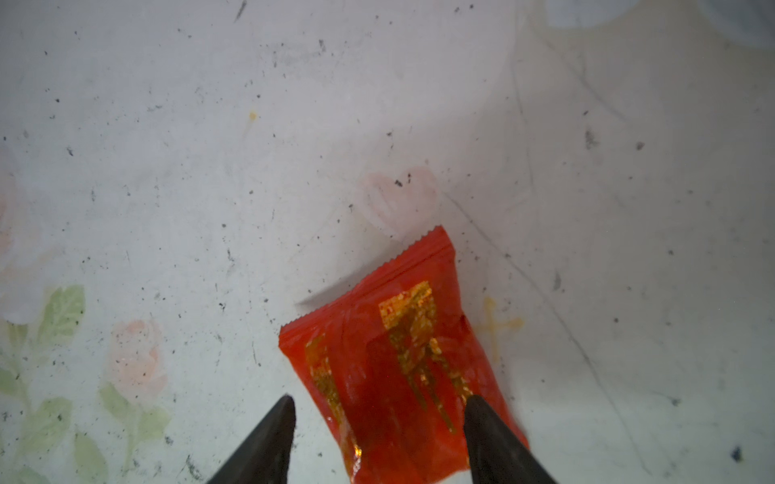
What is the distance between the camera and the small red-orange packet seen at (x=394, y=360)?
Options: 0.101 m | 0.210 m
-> 0.101 m
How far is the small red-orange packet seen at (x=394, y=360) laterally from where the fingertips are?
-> 0.006 m right
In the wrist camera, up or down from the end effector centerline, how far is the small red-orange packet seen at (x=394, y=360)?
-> 0.010 m up
